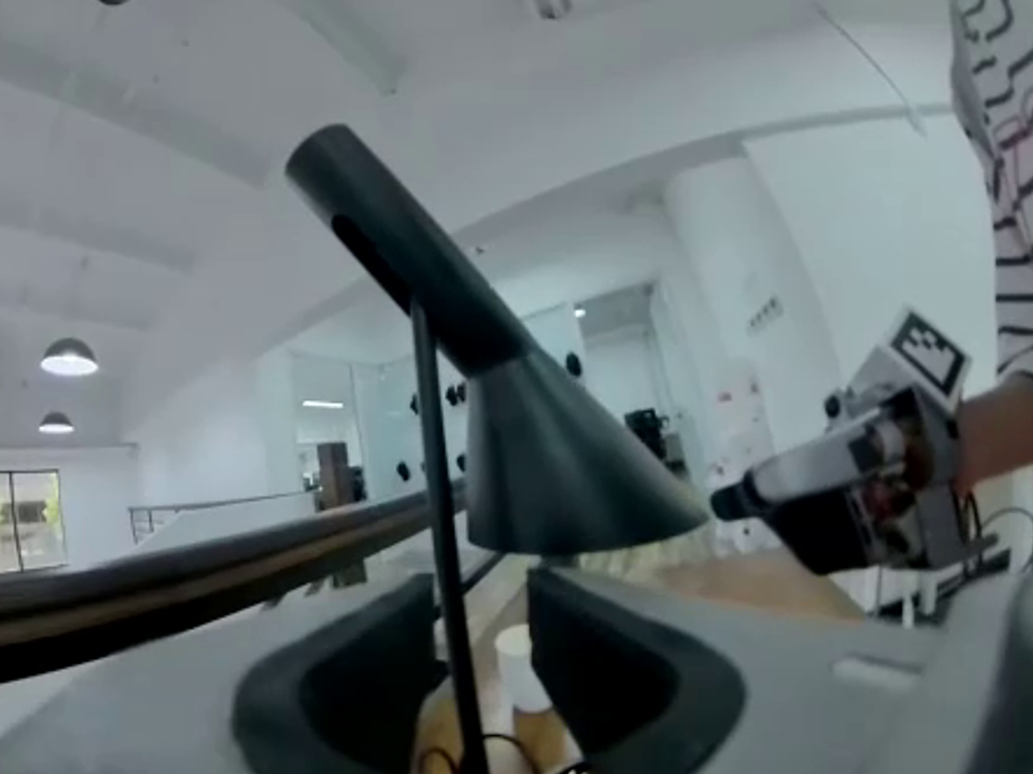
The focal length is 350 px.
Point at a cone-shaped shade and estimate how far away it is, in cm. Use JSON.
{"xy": [560, 479], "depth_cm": 15.4}
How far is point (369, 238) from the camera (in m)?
0.156
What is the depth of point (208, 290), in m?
3.086
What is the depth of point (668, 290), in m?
3.125
